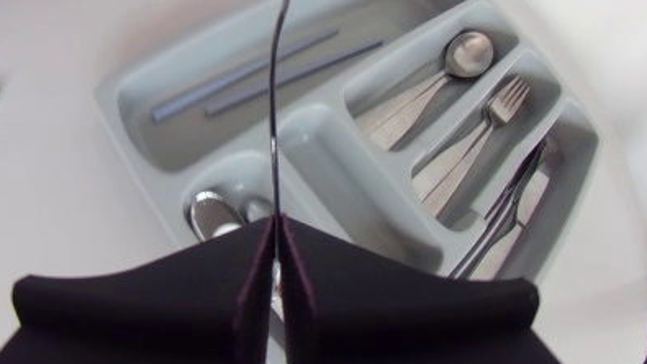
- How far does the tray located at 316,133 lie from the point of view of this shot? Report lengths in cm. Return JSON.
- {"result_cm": 23.9}
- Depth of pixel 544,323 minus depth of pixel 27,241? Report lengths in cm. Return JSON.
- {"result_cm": 9.5}
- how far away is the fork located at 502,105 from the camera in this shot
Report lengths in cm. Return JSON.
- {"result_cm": 32.9}
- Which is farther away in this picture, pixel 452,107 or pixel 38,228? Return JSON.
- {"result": "pixel 452,107"}
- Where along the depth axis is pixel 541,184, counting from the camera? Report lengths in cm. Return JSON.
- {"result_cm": 31.9}
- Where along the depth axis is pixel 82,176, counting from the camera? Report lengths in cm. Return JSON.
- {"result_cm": 20.5}
